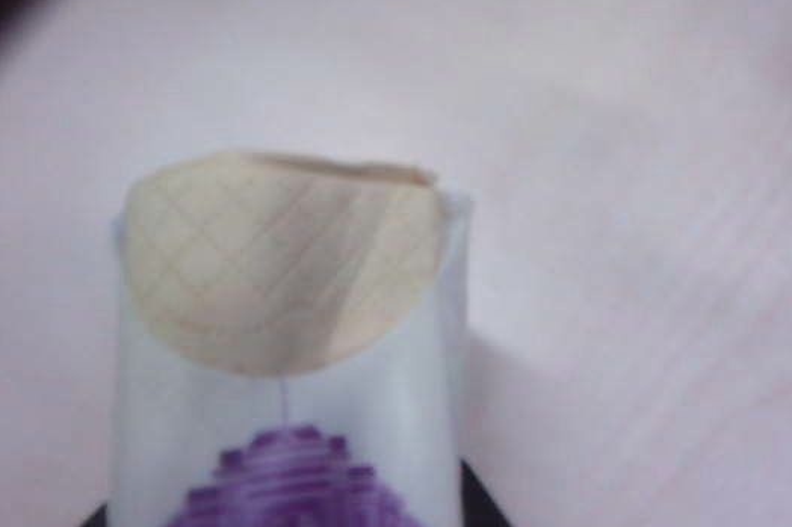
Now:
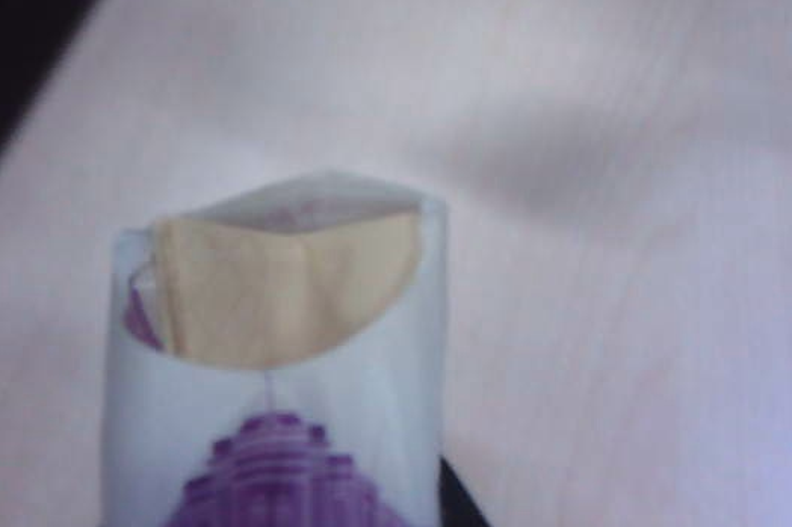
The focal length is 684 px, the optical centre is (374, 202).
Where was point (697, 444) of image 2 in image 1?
out of view
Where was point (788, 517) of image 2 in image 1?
out of view
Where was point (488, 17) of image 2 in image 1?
[513, 141]
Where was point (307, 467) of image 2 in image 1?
moved
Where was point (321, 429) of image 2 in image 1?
moved
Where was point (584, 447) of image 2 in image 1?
out of view
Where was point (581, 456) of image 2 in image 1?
out of view
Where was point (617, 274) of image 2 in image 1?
out of view
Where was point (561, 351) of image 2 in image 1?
out of view
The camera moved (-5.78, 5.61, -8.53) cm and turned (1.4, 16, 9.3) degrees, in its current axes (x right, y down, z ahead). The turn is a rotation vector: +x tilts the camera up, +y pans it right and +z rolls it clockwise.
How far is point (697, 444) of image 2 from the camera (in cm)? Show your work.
Match in image 1: out of view, so can't triangulate
Depth ≈ 19.2 cm
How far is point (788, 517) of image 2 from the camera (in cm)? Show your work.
Match in image 1: out of view, so can't triangulate
Depth ≈ 18.4 cm
